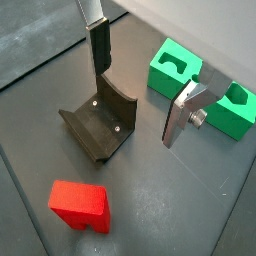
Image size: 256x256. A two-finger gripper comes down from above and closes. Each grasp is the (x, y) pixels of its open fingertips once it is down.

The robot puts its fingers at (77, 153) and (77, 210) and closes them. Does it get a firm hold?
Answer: No

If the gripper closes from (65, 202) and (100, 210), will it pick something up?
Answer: No

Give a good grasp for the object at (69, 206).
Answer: [[78, 232], [86, 183]]

